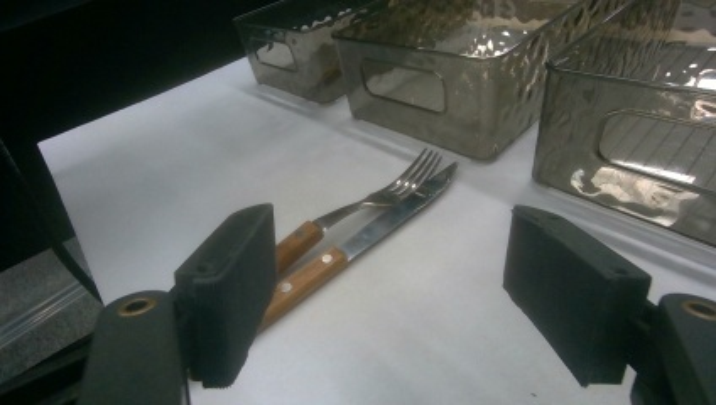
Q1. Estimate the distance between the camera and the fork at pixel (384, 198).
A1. About 0.248m

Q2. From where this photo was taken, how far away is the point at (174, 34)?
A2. About 1.063m

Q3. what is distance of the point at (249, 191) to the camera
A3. About 0.289m

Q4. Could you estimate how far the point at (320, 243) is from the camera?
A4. About 0.231m

